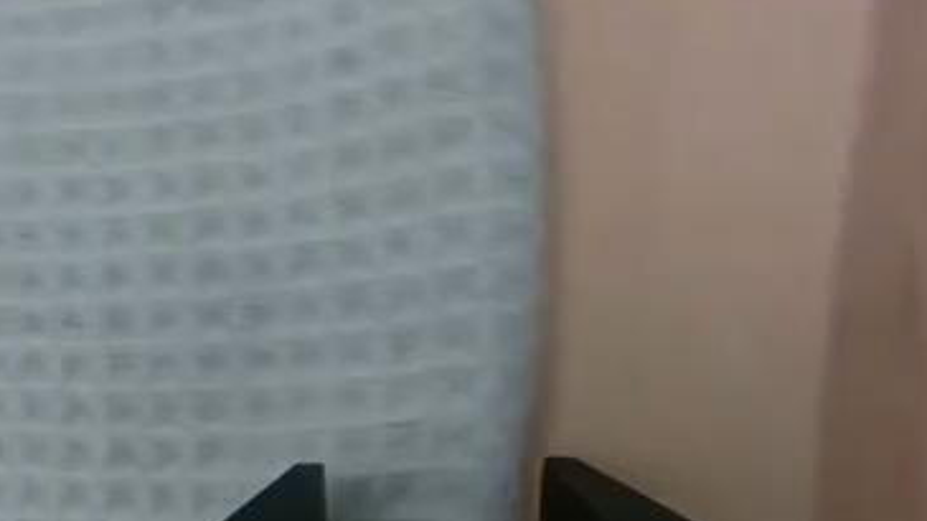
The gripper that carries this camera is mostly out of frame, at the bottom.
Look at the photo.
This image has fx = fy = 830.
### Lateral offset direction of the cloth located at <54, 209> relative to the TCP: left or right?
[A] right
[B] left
[B]

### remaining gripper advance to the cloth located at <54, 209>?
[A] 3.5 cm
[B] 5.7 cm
[A]

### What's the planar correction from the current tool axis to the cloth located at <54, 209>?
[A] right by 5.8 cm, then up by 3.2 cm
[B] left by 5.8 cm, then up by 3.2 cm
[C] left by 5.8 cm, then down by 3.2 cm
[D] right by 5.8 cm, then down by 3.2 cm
[B]

